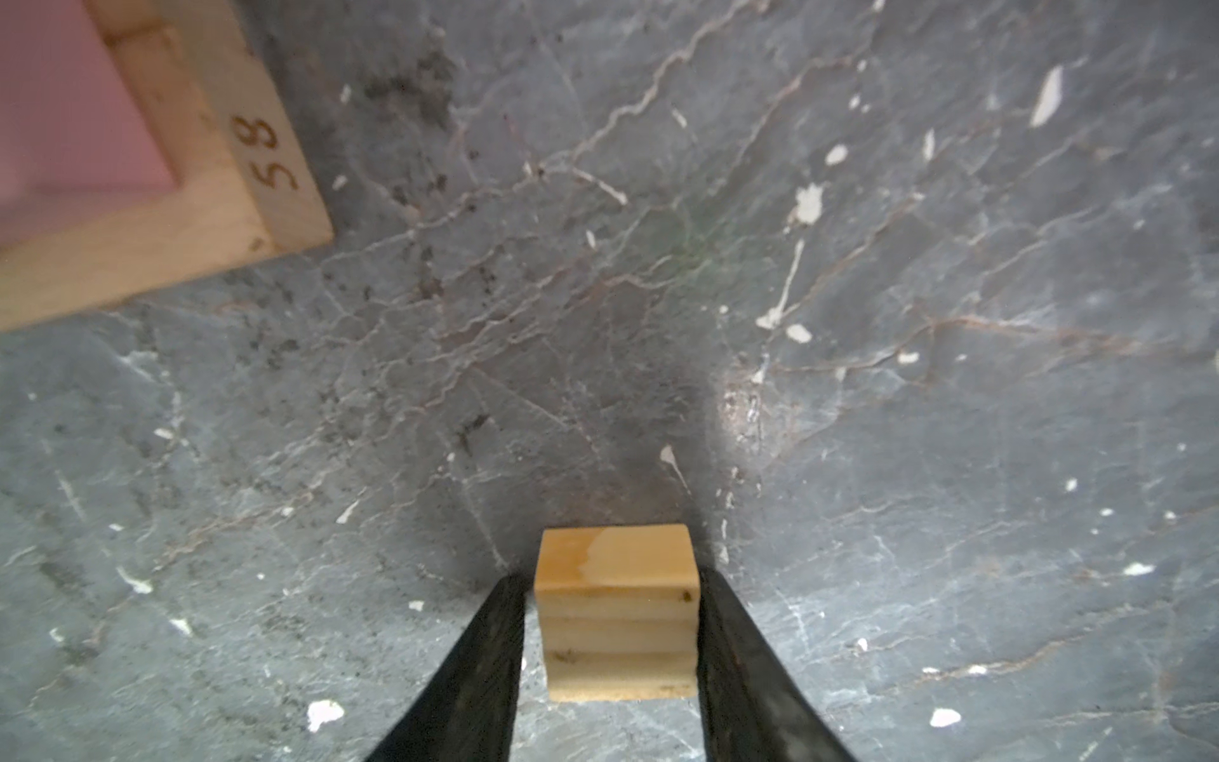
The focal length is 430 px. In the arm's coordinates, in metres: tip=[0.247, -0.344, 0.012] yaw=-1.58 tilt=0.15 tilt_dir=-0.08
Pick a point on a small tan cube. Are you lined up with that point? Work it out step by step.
Small tan cube: pixel (616, 613)
Going straight down, the gripper lands at: (605, 607)
Gap right in the picture ≈ 0.002 m
Gap up in the picture ≈ 0.010 m
Picture right, in the arm's axes = (cos(yaw), sin(yaw)) = (cos(-1.58), sin(-1.58)) = (-0.009, -1.000)
Picture up, in the arm's axes = (-sin(yaw), cos(yaw)) = (1.000, -0.009)
Move = gap right × picture right + gap up × picture up = 0.002 × (-0.009, -1.000) + 0.010 × (1.000, -0.009) = (0.010, -0.002) m
Goal = tip + move = (0.247, -0.344) + (0.010, -0.002) = (0.257, -0.346) m
Distance to move = √(0.010² + (-0.002)²) = 0.010 m
Lined up (within 0.02 m)? 0.010 < 0.02, so yes
